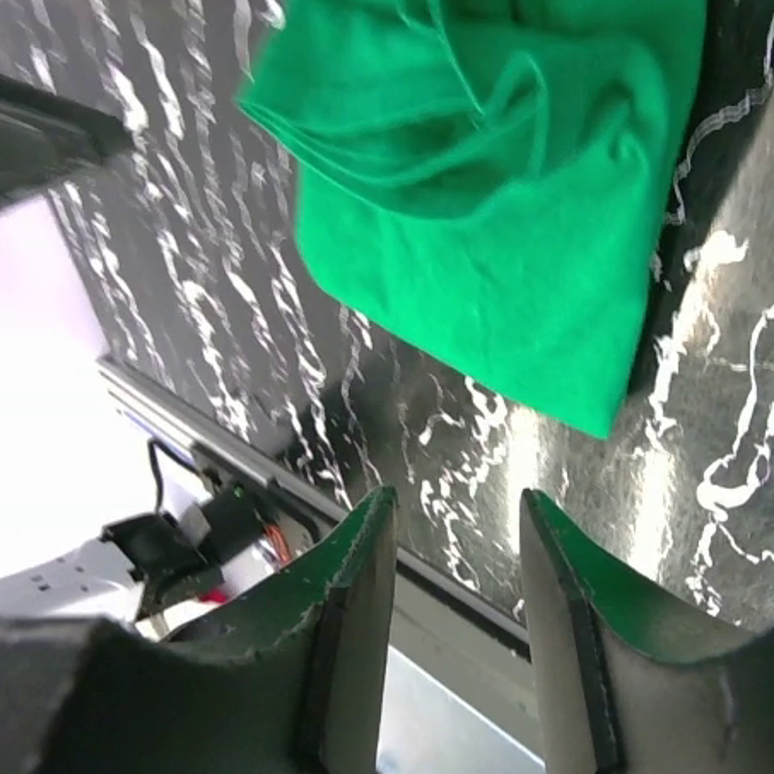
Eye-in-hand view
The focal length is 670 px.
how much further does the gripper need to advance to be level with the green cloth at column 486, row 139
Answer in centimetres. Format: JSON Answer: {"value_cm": 10.4}
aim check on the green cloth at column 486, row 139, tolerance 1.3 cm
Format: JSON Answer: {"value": false}
